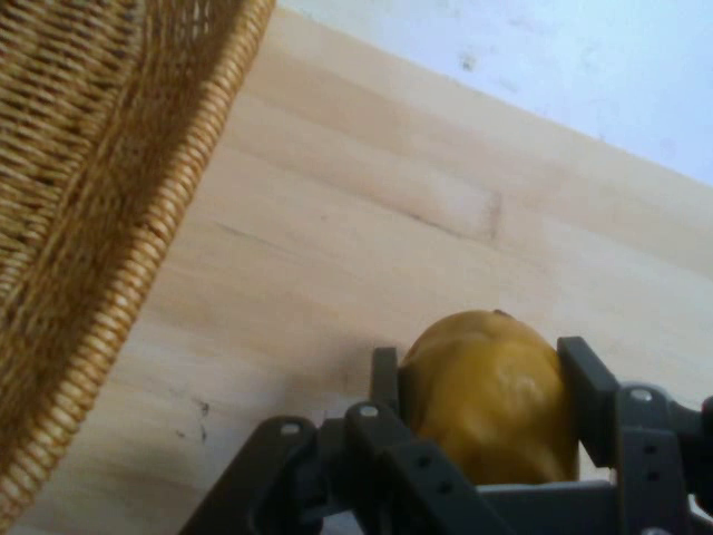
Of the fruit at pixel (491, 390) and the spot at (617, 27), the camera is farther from the spot at (617, 27).
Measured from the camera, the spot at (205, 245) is 0.24 metres away.
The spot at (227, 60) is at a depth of 0.18 metres.
